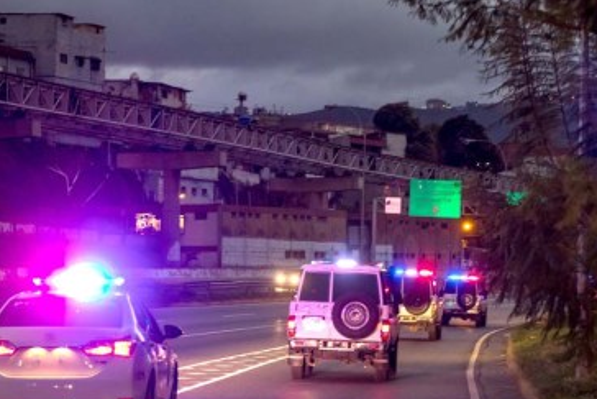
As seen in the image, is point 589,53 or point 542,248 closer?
point 589,53

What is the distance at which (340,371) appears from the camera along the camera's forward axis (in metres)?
25.7

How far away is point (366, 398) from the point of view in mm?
19992

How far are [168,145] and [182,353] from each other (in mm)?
37060

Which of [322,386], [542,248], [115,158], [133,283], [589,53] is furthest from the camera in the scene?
[115,158]

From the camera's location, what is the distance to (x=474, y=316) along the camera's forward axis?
157ft

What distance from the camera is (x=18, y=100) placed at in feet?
177

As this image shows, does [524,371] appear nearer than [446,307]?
Yes

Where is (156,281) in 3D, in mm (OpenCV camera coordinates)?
(-6638, 3844, 59391)

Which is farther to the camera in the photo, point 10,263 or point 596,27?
point 10,263

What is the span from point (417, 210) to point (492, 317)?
20.1 ft

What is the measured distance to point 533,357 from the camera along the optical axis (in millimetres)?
26795

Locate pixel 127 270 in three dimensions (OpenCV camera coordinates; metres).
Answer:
(-8.08, 3.33, 59.87)

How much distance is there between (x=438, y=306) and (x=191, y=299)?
2240 cm

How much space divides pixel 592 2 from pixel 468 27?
2035 mm

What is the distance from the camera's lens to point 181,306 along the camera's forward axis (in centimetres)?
5588

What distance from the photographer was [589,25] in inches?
382

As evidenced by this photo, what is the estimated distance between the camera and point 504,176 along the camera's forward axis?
66.8 feet

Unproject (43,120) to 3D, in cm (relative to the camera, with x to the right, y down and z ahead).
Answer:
(-1112, -344, 5554)

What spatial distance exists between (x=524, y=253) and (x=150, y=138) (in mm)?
46105

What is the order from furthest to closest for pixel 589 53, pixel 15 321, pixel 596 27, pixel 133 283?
pixel 133 283 → pixel 15 321 → pixel 589 53 → pixel 596 27

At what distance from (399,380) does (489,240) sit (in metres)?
5.36

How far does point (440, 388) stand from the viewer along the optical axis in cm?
2212
